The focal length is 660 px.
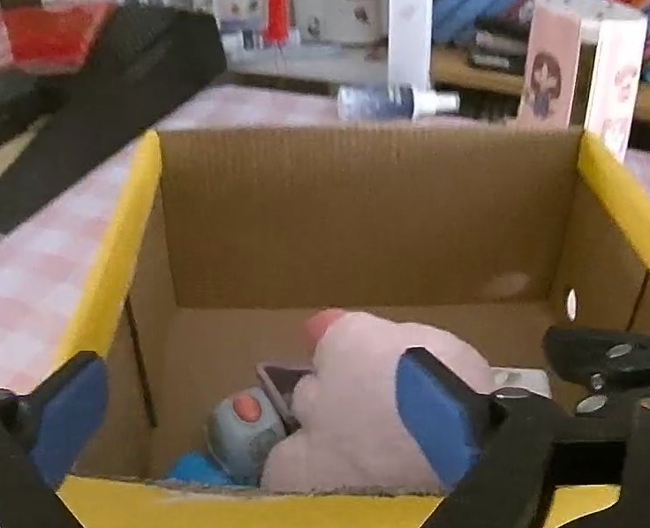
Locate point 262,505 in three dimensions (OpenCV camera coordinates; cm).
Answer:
(-1.5, 6.3, 16.2)

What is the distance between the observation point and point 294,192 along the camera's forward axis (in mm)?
353

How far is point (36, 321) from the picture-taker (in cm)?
38.0

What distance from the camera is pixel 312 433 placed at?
9.75 inches

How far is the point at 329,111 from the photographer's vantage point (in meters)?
0.642

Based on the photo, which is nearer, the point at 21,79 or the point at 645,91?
the point at 21,79

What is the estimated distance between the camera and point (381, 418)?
23.2 centimetres

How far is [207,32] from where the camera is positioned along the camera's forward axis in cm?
71.4

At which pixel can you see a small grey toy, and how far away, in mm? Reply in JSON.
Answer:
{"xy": [244, 420], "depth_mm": 278}

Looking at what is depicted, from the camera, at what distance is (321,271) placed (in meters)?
0.382

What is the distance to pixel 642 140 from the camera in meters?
0.616

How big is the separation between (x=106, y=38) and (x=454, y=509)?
0.700m

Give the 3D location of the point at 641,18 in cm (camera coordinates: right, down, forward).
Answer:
(22.0, -16.0, 39.0)

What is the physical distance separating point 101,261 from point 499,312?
247mm

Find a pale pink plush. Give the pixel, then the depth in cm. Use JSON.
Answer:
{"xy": [376, 389], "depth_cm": 23.8}

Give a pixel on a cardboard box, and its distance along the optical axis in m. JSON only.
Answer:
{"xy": [367, 204], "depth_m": 0.356}

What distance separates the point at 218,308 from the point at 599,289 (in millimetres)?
222

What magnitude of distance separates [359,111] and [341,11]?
9.55 inches

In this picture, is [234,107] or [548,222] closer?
[548,222]

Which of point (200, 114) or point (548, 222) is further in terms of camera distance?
point (200, 114)
